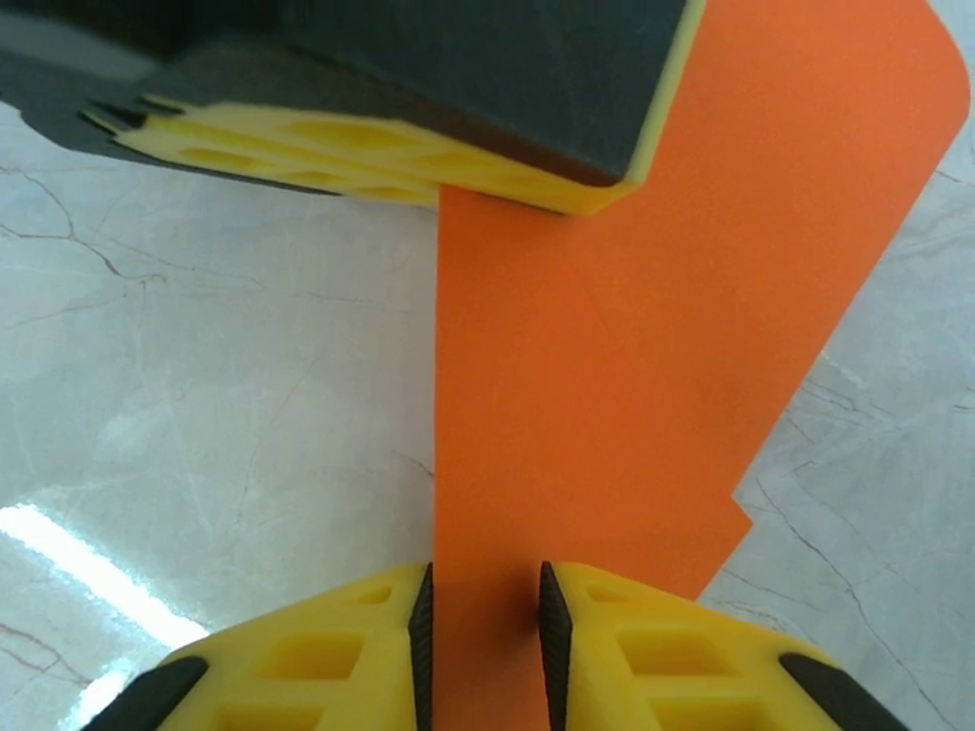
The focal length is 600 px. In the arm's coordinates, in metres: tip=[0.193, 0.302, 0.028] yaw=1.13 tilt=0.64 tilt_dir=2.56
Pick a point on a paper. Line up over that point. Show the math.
Paper: at (639, 335)
Going straight down, the gripper lands at: (483, 580)
Offset right in the image ≈ 0.031 m
Offset up in the image ≈ 0.043 m
Image right, in the arm's axes = (cos(yaw), sin(yaw)) = (cos(1.13), sin(1.13)) = (0.427, 0.904)
Image up, in the arm's axes = (-sin(yaw), cos(yaw)) = (-0.904, 0.427)
Move = offset right × image right + offset up × image up = 0.031 × (0.427, 0.904) + 0.043 × (-0.904, 0.427) = (-0.026, 0.046) m
New position = tip + move = (0.193, 0.302) + (-0.026, 0.046) = (0.167, 0.348) m
Distance to move = √((-0.026)² + 0.046²) = 0.053 m
Lined up already (within 0.02 m)? 0.053 ≥ 0.02, so no
